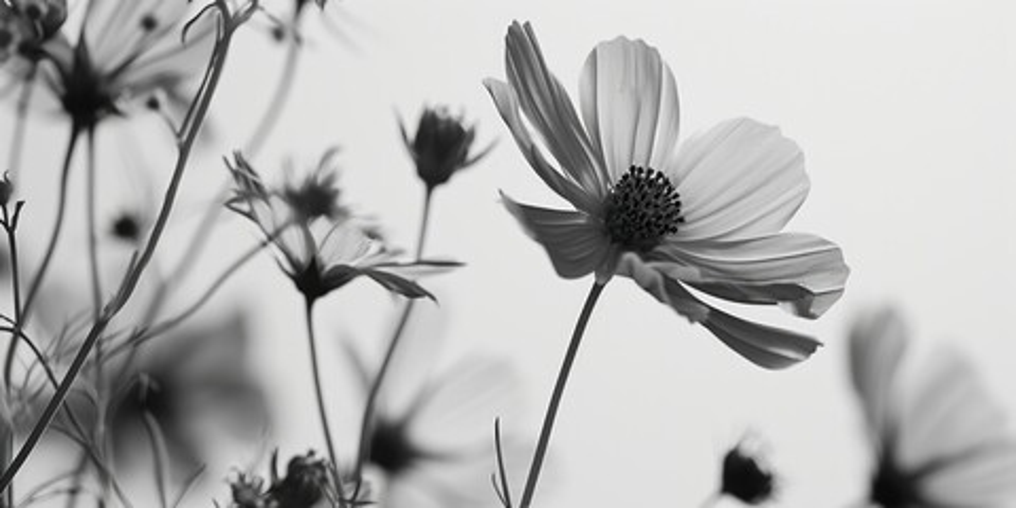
Is the point at (144, 34) in front of the white flower petal at (722, 322), as seen from the camera?
A) Yes B) No
=> B
the camera and the thin stem at (388, 358) less than 100 cm apart?
A) Yes B) No
=> A
From the camera's point of view, is the point at (121, 104) more than 30 cm away?
A) No B) Yes
=> B
